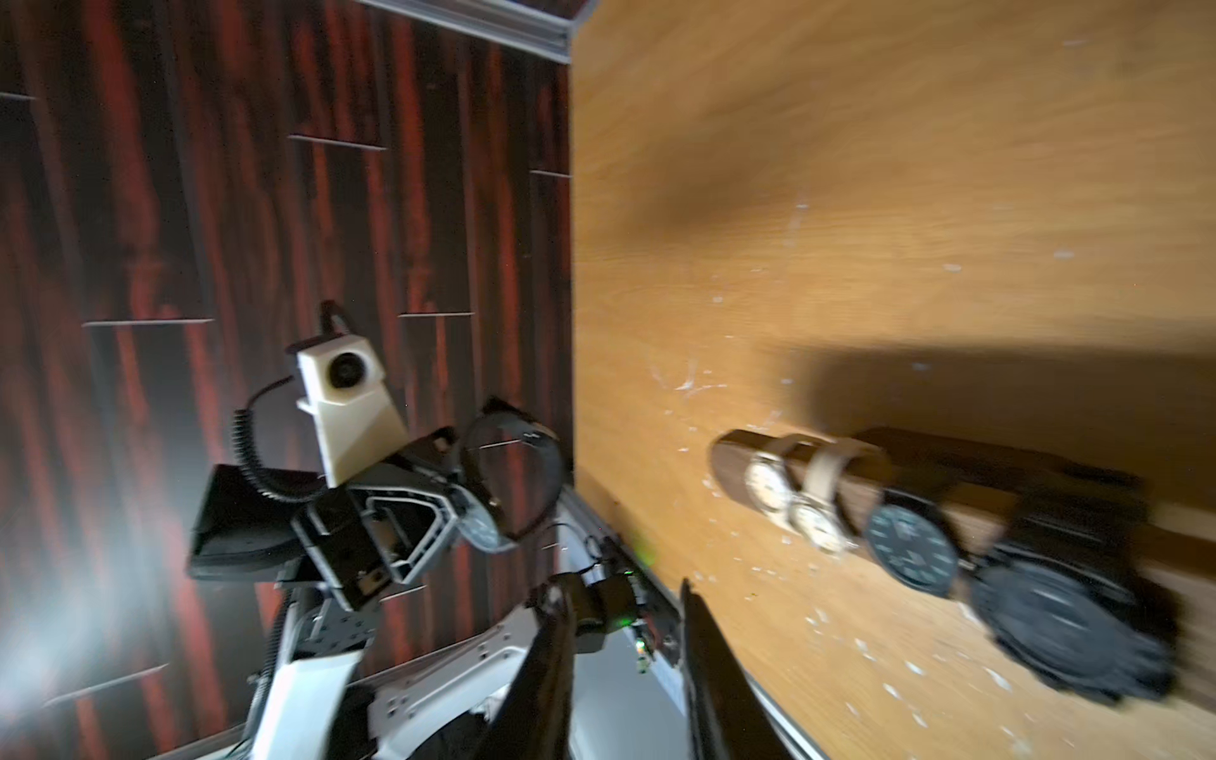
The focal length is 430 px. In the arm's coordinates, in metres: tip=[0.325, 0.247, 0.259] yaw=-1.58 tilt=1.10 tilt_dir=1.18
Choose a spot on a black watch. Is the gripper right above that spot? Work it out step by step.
Black watch: at (909, 536)
Where the gripper would land: (985, 481)
Gap right in the image: about -0.019 m
Gap up in the image: about -0.027 m
Image right, in the arm's axes = (cos(yaw), sin(yaw)) = (cos(-1.58), sin(-1.58)) = (-0.009, -1.000)
Image up, in the arm's axes = (-sin(yaw), cos(yaw)) = (1.000, -0.009)
Move = gap right * image right + gap up * image up = -0.019 * (-0.009, -1.000) + (-0.027) * (1.000, -0.009) = (-0.027, 0.019) m
New position = tip + move = (0.325, 0.247) + (-0.027, 0.019) = (0.298, 0.266) m
Length of the move = sqrt((-0.027)^2 + 0.019^2) = 0.033 m
Lined up (within 0.02 m)? 0.033 >= 0.02, so no
